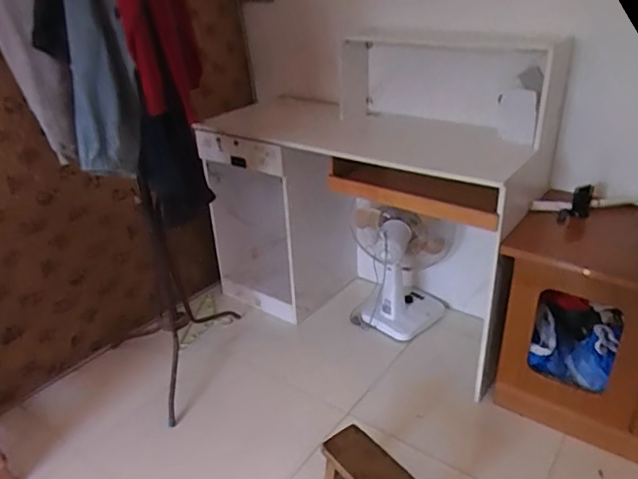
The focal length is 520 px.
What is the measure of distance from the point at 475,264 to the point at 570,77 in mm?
702

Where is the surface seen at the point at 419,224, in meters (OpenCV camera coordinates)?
(0.358, -0.053, 1.864)

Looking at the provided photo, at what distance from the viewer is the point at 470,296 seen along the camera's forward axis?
2025 mm

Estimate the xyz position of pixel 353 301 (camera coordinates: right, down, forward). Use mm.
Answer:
(140, 249, 2109)

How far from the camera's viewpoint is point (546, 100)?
1.526m

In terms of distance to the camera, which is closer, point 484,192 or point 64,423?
point 484,192

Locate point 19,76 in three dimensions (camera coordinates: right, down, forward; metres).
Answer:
(-0.741, -0.403, 1.297)

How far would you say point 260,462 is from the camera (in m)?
1.555

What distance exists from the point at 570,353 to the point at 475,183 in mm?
613

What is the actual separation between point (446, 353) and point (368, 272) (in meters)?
0.528

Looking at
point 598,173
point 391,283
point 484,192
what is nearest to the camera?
point 484,192

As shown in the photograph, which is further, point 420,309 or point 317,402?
point 420,309

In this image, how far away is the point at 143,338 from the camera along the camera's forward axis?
1.820 meters

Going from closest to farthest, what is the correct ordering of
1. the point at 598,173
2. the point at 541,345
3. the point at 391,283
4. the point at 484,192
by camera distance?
the point at 484,192 < the point at 541,345 < the point at 598,173 < the point at 391,283

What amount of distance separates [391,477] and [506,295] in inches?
24.38

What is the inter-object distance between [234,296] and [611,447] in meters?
1.384

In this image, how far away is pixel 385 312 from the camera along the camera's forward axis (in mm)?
1973

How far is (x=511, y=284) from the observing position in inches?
58.82

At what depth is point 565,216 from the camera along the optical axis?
5.235 feet

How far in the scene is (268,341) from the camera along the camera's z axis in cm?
198.7

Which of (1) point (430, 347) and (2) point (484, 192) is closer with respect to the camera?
(2) point (484, 192)

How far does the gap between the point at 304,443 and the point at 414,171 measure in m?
0.868

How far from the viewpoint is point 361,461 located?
129.4cm
